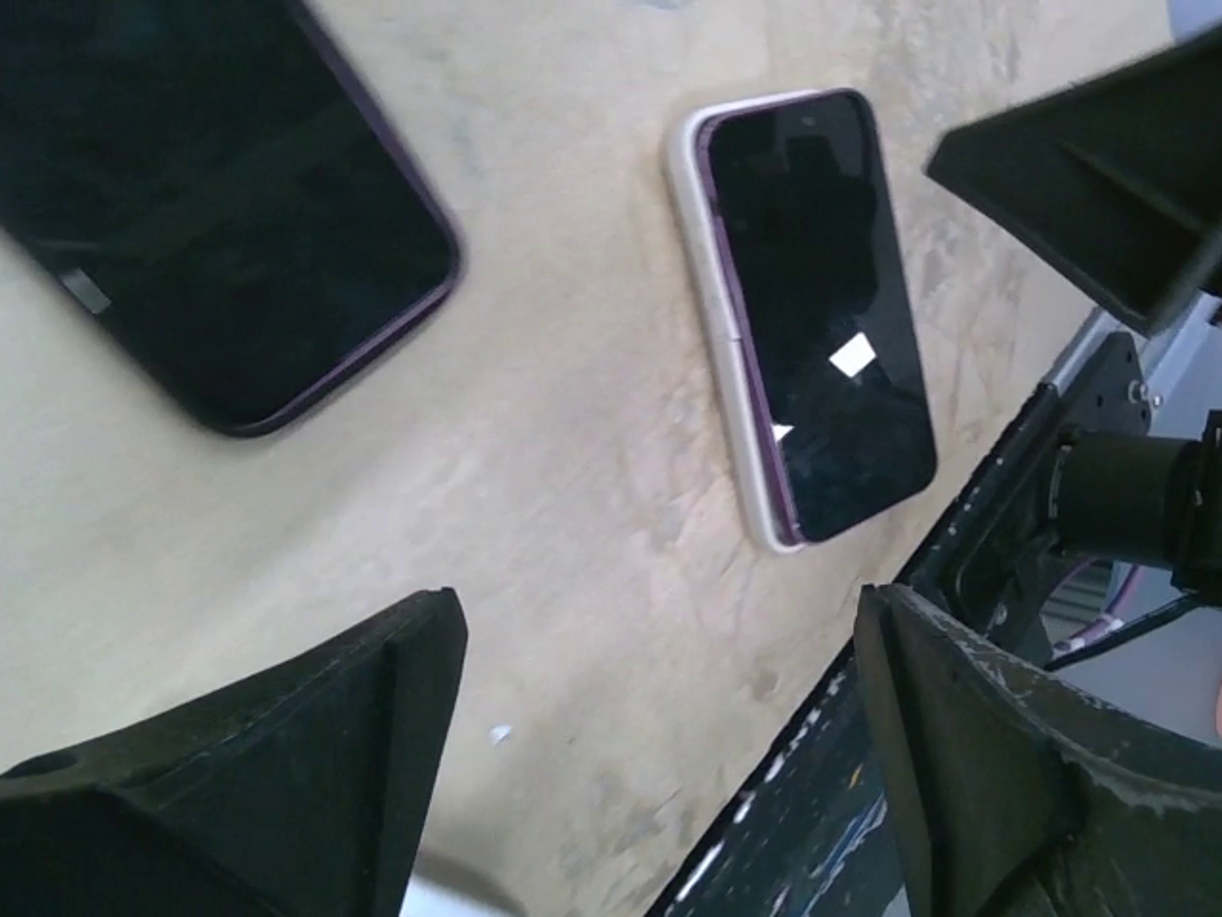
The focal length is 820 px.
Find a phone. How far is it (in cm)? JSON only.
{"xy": [774, 163], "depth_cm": 26.5}
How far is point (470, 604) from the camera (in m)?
0.227
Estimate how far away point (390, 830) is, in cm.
11.2
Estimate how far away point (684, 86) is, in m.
0.255
